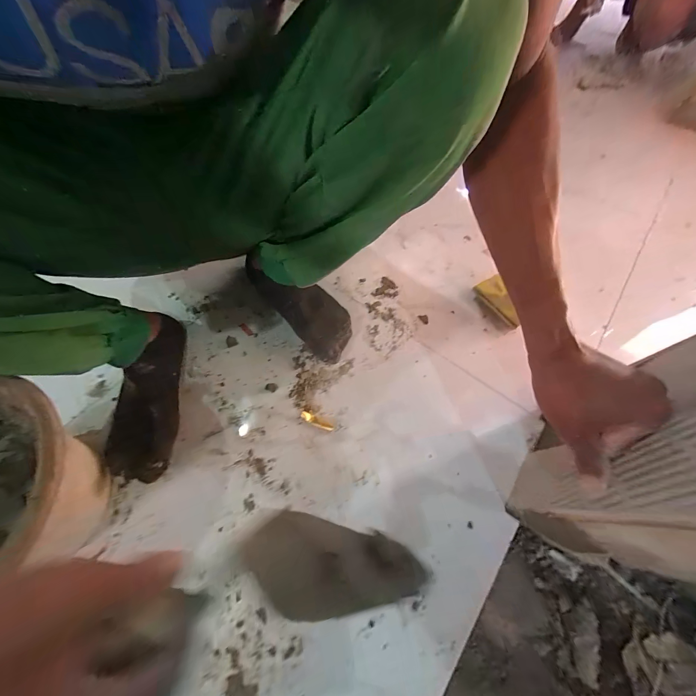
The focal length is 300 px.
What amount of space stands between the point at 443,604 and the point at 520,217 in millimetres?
454

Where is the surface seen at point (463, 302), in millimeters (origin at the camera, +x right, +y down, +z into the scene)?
(227, -88, 582)

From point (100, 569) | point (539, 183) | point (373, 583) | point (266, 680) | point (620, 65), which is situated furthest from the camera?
point (620, 65)

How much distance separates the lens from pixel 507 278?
1.037 ft

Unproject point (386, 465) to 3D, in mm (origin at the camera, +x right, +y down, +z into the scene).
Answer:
(57, 173, 438)

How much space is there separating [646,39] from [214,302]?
4.638 ft

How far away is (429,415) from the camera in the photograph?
1.545 ft

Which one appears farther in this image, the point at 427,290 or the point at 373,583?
the point at 427,290

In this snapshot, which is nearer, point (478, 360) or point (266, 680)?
point (266, 680)

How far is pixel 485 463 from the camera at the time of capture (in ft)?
1.44

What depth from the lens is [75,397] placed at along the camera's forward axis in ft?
1.52

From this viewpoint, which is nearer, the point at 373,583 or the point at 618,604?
the point at 373,583

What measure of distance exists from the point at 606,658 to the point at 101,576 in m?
0.56

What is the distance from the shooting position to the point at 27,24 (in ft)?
0.48

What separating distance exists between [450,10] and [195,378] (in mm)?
513

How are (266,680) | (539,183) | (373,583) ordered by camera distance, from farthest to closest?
(266,680), (539,183), (373,583)

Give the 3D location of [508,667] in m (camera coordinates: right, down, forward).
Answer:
(0.203, 0.404, 0.376)

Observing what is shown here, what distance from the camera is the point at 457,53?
0.17 meters

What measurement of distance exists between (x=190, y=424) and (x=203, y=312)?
0.695 feet

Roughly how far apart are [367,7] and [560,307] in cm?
26.3

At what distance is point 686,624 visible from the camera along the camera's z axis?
38.8cm

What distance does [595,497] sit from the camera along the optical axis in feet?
0.90

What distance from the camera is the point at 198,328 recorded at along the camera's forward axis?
545 millimetres
